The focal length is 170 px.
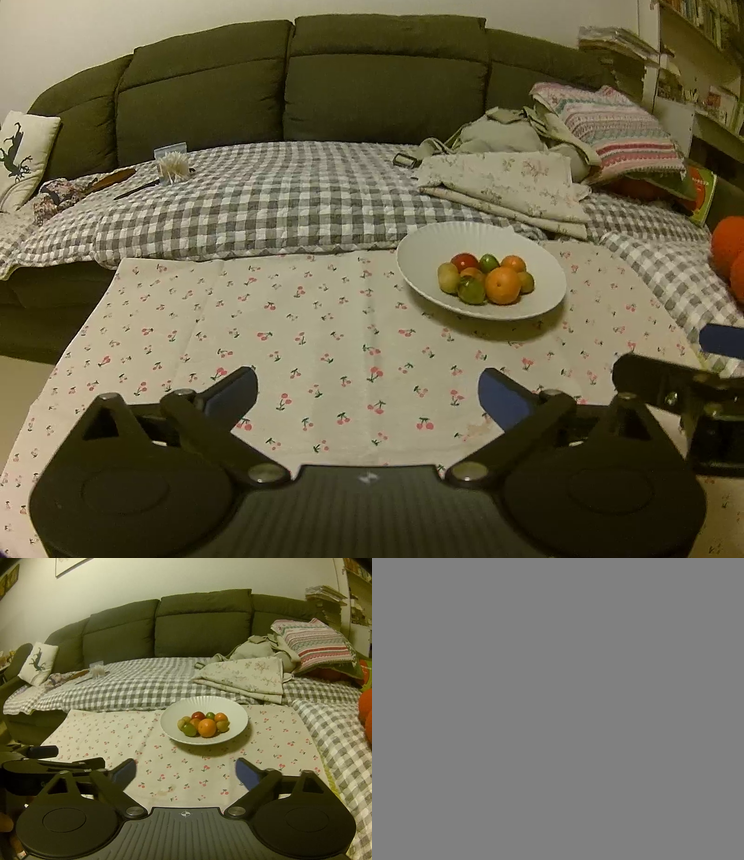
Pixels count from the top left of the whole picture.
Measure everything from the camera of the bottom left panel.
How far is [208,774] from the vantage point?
31.0cm

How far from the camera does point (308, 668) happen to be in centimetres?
50.5

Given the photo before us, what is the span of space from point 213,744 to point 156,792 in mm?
164

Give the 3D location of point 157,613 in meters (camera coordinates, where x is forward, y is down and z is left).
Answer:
(0.941, -0.667, 0.187)

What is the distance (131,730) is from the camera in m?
0.46

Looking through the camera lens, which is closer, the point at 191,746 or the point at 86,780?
the point at 86,780

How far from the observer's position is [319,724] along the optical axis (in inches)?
12.51

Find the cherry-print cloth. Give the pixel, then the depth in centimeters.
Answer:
[111, 730], 46.8 centimeters

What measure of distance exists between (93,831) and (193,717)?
0.40 metres

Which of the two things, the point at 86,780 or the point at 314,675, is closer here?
the point at 86,780

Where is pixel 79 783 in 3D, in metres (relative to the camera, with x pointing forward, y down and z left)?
(0.071, 0.033, 0.054)

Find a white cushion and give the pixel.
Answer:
[38,662]

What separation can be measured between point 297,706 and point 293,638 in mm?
337

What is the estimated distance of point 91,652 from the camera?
3.371ft

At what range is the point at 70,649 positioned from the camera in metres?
1.02

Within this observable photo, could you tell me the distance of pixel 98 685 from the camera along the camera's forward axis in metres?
0.61

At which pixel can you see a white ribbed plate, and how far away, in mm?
(234,709), 436 mm

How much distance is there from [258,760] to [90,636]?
4.234 ft

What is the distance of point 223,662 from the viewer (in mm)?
664

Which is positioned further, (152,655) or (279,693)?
(152,655)
